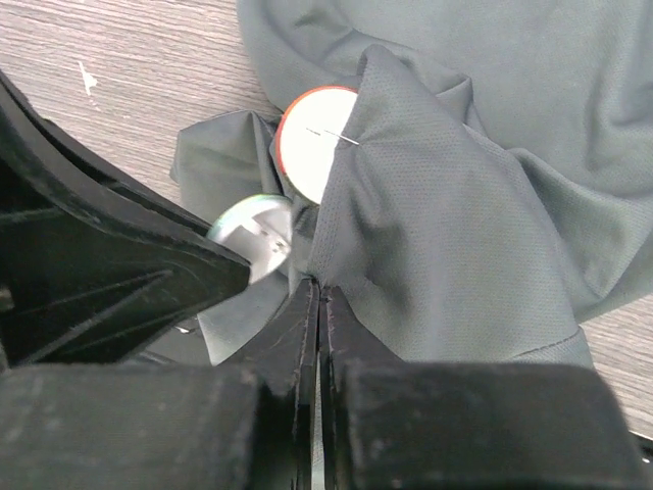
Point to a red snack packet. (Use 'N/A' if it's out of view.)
N/A

